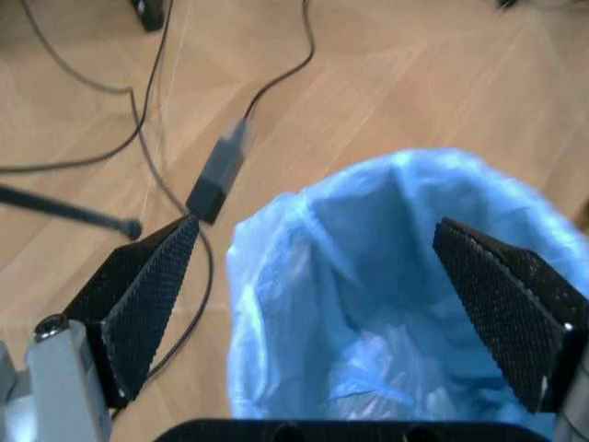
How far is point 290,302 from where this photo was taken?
0.27 m

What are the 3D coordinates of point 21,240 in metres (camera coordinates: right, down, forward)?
(-0.601, 0.032, 0.649)

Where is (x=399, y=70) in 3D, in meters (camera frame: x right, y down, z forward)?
(0.209, -0.224, 0.591)

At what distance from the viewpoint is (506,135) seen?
493 millimetres

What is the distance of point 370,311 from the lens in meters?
0.38

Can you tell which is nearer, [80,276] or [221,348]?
[221,348]

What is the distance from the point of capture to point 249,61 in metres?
0.70

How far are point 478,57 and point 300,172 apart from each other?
0.38 metres

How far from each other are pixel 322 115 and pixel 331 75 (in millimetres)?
81

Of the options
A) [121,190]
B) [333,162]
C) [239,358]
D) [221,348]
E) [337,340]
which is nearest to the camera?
[239,358]

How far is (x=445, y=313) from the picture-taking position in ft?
1.06

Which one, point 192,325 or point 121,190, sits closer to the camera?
point 192,325

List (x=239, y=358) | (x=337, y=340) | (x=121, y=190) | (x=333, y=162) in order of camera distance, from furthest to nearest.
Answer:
(x=121, y=190) > (x=333, y=162) > (x=337, y=340) > (x=239, y=358)

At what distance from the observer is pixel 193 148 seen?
635 mm

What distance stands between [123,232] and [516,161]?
2.243 ft

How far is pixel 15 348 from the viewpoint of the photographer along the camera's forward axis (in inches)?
21.62

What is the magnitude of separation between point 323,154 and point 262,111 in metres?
0.16

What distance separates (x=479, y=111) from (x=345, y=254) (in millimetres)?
396

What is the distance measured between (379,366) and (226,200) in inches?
13.52

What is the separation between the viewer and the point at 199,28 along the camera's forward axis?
2.601ft

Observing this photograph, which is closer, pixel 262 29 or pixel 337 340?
pixel 337 340

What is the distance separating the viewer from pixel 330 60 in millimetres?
640

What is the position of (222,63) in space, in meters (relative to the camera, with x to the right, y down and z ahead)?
(-0.174, -0.286, 0.717)
